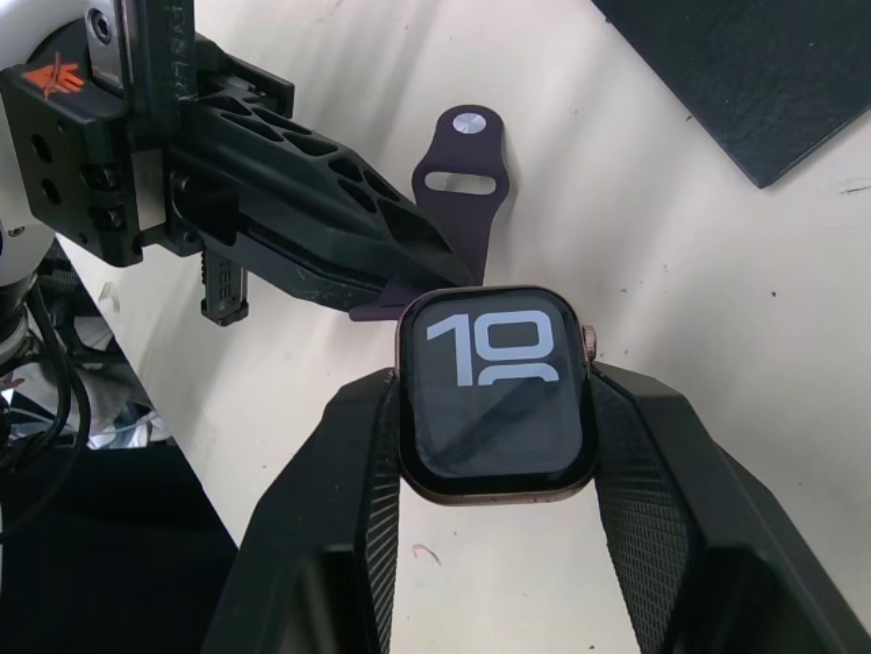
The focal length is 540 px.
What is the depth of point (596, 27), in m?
0.158
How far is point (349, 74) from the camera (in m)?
0.232
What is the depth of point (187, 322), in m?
0.293
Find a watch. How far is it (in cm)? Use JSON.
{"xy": [497, 421], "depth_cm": 8.8}
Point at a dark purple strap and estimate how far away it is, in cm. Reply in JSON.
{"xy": [470, 130], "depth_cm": 17.1}
